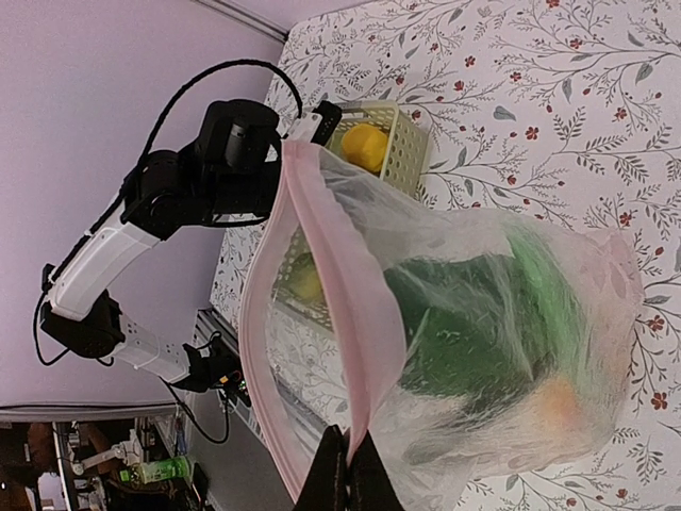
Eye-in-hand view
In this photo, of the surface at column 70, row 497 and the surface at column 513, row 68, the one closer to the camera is the surface at column 513, row 68.
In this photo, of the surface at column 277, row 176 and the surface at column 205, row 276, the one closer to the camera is the surface at column 277, row 176.
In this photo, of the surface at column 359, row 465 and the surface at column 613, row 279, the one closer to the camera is the surface at column 359, row 465.
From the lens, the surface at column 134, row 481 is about 766 mm away.
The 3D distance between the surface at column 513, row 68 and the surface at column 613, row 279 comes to 275 mm.
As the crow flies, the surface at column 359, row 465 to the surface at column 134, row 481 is 1089 mm.
